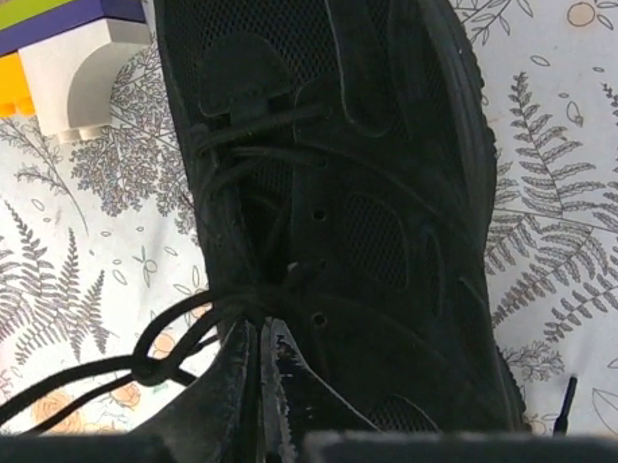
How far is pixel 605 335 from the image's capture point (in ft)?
0.773

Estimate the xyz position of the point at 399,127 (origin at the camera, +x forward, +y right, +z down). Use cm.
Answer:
(18.0, 2.7, -3.1)

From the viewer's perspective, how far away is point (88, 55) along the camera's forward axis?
23.7 centimetres

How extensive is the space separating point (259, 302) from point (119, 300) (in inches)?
6.44

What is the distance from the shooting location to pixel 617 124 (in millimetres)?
218

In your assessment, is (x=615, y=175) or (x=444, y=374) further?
(x=615, y=175)

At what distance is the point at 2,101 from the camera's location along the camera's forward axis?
0.837 ft

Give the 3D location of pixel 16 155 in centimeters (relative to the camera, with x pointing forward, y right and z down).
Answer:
(29.8, -15.4, -4.0)

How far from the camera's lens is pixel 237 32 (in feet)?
0.582

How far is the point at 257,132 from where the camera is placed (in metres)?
0.175

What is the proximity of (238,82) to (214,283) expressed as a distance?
62mm

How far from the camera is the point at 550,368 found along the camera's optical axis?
9.63 inches

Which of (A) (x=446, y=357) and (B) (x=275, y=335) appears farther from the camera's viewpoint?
(A) (x=446, y=357)

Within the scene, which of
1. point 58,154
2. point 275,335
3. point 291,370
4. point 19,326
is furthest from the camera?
point 19,326

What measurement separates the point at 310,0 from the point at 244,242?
0.242ft

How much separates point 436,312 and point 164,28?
0.125 meters

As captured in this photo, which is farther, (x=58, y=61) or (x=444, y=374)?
(x=58, y=61)

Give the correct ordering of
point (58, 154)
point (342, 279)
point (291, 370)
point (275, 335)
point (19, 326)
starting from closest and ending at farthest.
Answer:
1. point (291, 370)
2. point (275, 335)
3. point (342, 279)
4. point (58, 154)
5. point (19, 326)

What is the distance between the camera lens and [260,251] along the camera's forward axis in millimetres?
174

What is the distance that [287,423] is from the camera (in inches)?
3.15

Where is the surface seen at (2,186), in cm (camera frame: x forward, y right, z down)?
(30.5, -16.7, -2.5)

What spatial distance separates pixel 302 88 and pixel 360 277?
5.8 cm

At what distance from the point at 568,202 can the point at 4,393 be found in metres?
0.328
